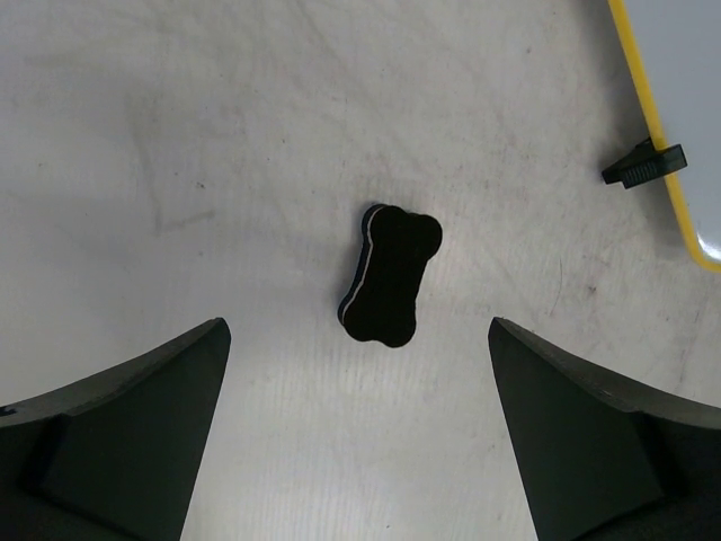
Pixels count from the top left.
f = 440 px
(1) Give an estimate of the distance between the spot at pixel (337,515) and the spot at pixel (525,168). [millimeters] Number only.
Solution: 232
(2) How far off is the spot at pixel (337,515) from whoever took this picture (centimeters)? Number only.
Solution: 26.4
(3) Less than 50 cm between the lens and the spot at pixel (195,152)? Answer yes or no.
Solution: yes
